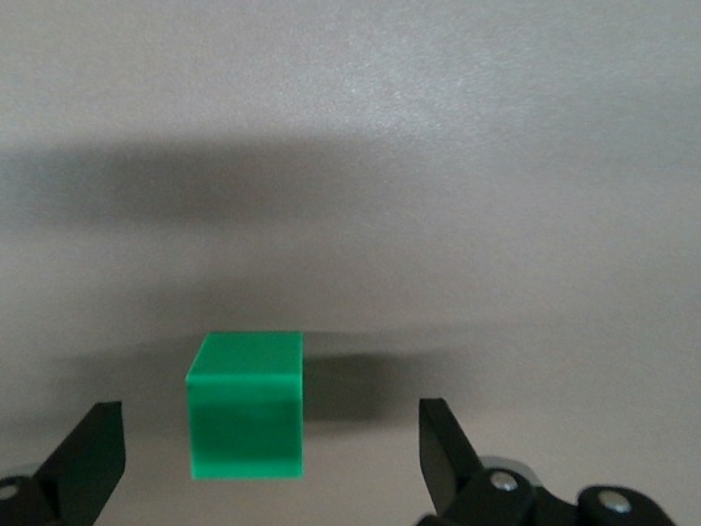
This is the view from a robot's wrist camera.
fingertips → the bright green cube near (245, 374) (cm) = 2
